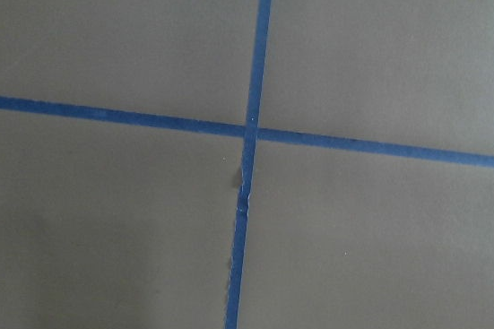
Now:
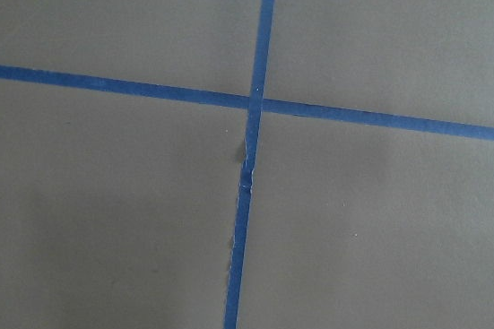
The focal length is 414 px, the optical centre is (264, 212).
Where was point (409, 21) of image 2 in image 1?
[393, 54]
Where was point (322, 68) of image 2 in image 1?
[313, 99]
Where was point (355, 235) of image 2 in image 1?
[345, 254]
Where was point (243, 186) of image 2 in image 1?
[240, 209]
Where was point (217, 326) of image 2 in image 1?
out of view
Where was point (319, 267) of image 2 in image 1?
[312, 285]
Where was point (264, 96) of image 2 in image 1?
[259, 125]
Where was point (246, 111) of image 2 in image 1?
[241, 139]
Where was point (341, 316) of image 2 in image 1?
out of view
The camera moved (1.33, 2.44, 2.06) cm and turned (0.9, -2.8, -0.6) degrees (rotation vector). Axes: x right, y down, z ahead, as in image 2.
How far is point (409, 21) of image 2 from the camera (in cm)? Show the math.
Same point in image 1: (393, 54)
Lens distortion: small
With the camera's turn undone = (393, 54) rotated by (-0.9, 2.8, 0.6) degrees = (416, 60)
Shift in y = 60 - 21 = 39 px
Pixels from centre = 60 - 212 = -152 px
Depth = (focal length * move down - pixels from centre * move ahead) / shift = (414 * 2.44 - (-152) * 2.06) / 39 = (1010.16 - (-313.12)) / 39 = 1323.28 / 39 = 33.9 cm
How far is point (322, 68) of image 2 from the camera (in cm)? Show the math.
Same point in image 1: (313, 99)
Lens distortion: small
With the camera's turn undone = (313, 99) rotated by (-0.9, 2.8, 0.6) degrees = (335, 106)
Shift in y = 106 - 68 = 38 px
Pixels from centre = 106 - 212 = -106 px
Depth = (focal length * move down - pixels from centre * move ahead) / shift = (414 * 2.44 - (-106) * 2.06) / 38 = (1010.16 - (-218.36)) / 38 = 1228.52 / 38 = 32.3 cm
